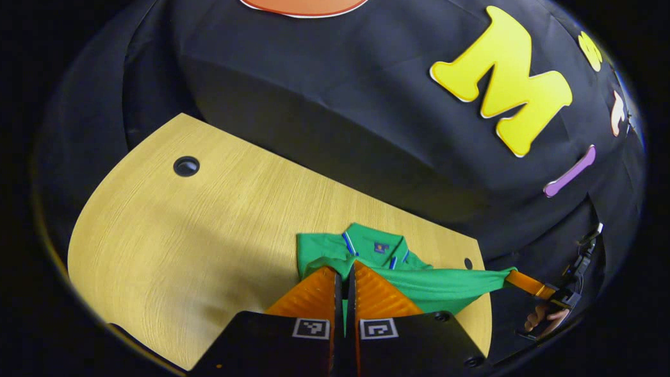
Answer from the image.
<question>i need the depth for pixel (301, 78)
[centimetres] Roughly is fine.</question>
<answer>Approximately 30 cm.</answer>
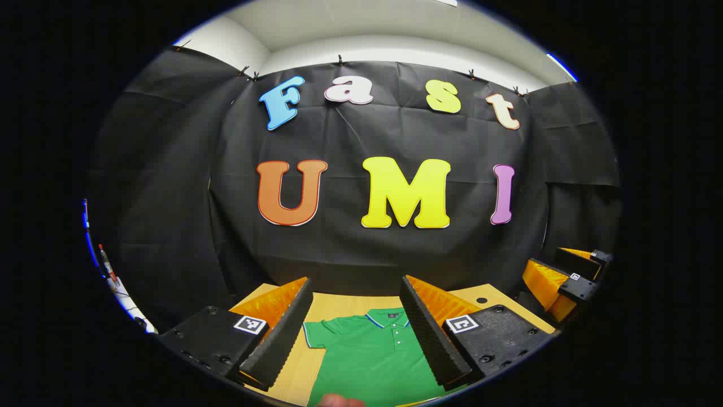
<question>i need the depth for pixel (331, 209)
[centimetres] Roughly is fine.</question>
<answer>Approximately 66 cm.</answer>
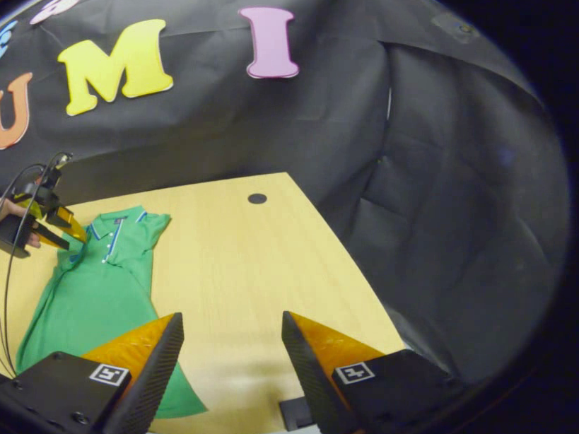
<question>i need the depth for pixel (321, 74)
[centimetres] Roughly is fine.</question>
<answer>Approximately 56 cm.</answer>
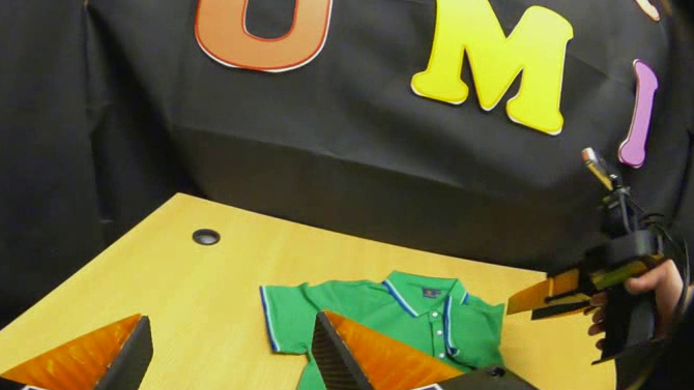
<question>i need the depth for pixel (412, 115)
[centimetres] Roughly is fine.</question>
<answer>Approximately 59 cm.</answer>
